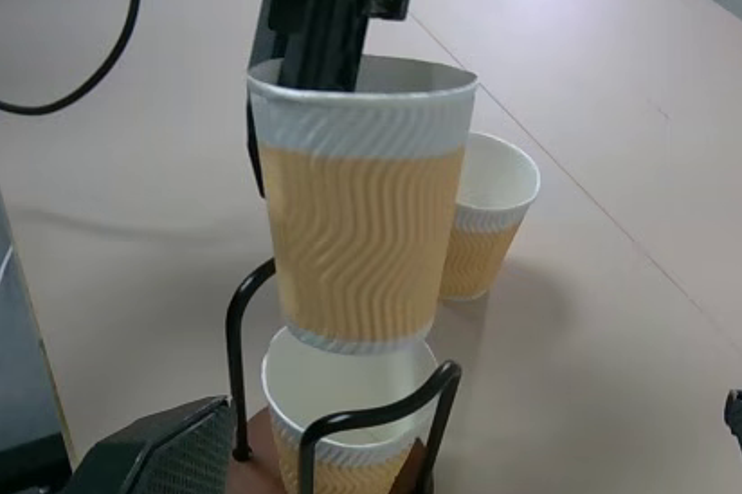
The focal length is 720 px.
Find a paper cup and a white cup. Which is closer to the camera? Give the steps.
Paper cup: pixel (364, 164), depth ≈ 20.2 cm
White cup: pixel (364, 480), depth ≈ 29.3 cm
Depths: 20.2 < 29.3
Closer: paper cup
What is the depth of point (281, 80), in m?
0.233
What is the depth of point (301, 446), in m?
0.254
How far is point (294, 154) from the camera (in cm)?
20.5
